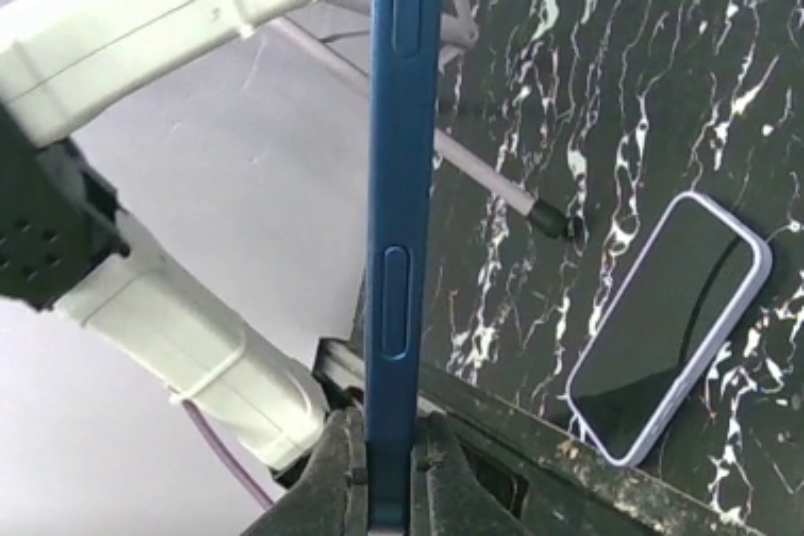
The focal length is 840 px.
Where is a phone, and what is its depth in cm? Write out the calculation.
Location: (702, 266)
Endpoints: (589, 441), (733, 217)
Apparent span = √((733 − 589)² + (441 − 217)²) = 266 px
Real span ≈ 15.4 cm
Depth = focal length × real span ÷ apparent span = 840 × 15.4 ÷ 266 = 48.6 cm
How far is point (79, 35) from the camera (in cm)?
37.8
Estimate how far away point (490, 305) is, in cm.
64.2
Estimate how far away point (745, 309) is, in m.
0.42
